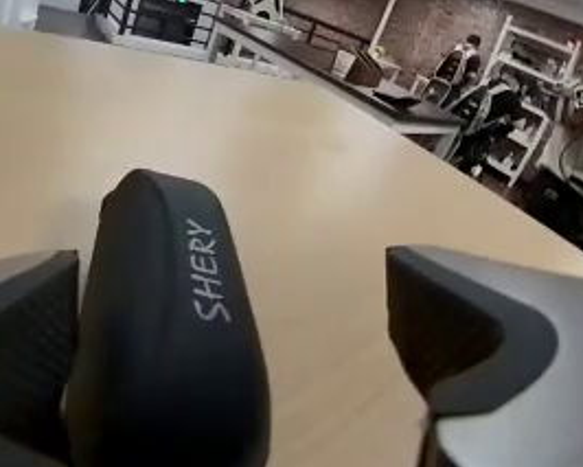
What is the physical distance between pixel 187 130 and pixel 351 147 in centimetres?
25.7

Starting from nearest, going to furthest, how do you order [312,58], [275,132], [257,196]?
[257,196] < [275,132] < [312,58]

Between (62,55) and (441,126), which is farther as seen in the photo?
(441,126)

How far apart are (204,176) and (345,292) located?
147 millimetres

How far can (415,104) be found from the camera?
47.69 inches

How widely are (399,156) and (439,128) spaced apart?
851 mm

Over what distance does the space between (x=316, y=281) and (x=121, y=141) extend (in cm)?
20.1

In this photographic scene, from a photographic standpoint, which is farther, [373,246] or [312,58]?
[312,58]

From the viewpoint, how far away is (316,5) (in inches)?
179.55

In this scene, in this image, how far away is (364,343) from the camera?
0.747 ft

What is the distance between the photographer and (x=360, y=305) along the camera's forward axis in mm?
251

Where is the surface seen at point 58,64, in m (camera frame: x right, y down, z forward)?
(-0.286, -0.188, 0.302)

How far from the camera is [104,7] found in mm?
2611

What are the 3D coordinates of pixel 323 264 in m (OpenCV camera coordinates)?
(0.024, 0.023, 0.267)

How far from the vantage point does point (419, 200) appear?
43.7 centimetres

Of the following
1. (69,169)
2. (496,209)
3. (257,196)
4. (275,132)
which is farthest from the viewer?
(496,209)

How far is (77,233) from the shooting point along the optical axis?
182 millimetres

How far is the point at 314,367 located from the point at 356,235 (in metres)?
0.144

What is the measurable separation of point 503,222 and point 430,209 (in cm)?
16.2

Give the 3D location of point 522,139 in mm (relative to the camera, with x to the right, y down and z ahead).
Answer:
(3182, -1001, 4167)

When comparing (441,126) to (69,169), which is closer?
(69,169)

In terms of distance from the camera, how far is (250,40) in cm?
119.2

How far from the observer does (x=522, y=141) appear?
13.729ft
